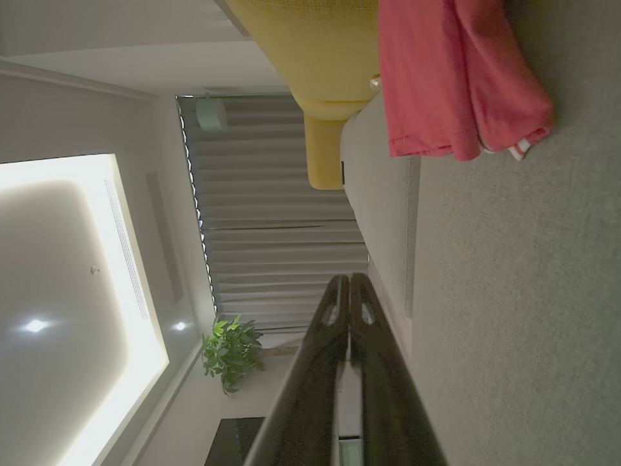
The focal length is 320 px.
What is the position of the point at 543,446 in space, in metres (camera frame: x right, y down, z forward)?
(0.126, 0.117, 0.149)

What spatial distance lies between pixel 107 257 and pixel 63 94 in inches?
51.42

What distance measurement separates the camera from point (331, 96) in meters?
1.439

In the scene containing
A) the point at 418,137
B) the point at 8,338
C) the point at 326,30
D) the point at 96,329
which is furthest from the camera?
the point at 96,329

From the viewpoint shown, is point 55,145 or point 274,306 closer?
point 55,145

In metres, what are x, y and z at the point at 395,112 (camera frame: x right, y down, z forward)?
(0.077, -0.109, 0.290)

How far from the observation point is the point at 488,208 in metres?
0.205

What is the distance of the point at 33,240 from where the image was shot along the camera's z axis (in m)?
2.295

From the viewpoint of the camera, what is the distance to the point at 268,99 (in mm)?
3683

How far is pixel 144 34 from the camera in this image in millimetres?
1758

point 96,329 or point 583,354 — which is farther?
point 96,329

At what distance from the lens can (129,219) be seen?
10.337 ft

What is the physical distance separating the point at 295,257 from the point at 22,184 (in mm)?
2639

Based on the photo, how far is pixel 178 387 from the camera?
351.2 cm

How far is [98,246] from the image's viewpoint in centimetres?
287.4

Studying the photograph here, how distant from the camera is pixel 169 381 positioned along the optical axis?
3.644 metres

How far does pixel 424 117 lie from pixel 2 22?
2483mm

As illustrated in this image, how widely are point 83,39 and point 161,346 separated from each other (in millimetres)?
2830

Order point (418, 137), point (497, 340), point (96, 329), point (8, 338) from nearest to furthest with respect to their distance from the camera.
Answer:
point (497, 340) → point (418, 137) → point (8, 338) → point (96, 329)

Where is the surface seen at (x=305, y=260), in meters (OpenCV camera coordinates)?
(-0.058, 0.360, 4.165)

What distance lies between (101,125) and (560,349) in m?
3.537

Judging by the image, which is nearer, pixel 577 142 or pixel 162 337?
pixel 577 142

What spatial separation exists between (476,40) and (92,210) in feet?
10.733
